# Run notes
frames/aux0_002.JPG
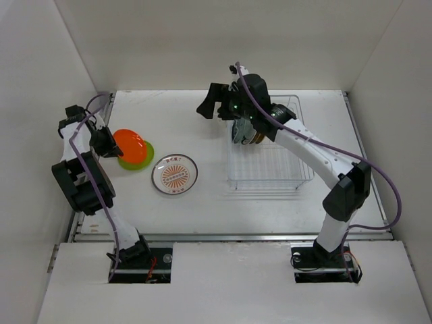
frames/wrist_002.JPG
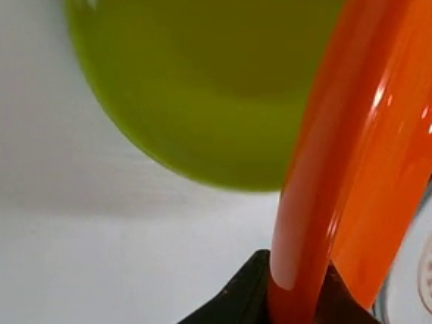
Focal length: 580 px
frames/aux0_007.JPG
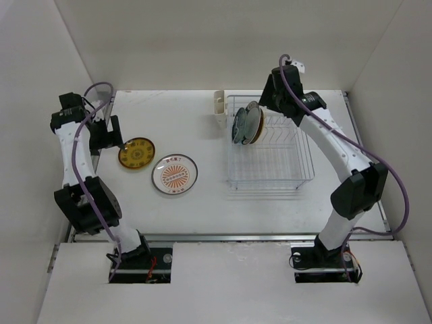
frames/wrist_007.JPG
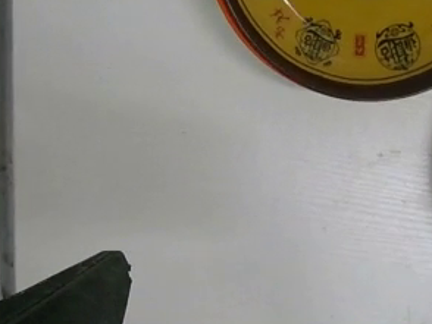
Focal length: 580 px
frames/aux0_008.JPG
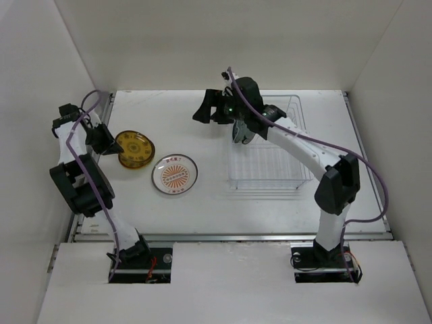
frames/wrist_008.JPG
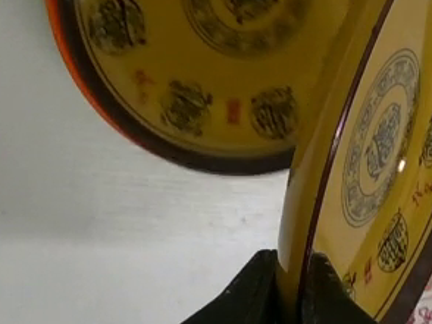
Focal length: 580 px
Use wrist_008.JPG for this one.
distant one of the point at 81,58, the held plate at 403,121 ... The point at 81,58
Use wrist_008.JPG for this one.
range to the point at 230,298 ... 107 mm
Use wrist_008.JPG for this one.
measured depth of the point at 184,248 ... 291 mm
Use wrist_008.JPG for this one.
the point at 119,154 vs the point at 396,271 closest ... The point at 396,271
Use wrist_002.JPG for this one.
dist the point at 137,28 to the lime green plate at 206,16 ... 23 mm
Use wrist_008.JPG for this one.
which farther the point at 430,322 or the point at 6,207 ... The point at 430,322
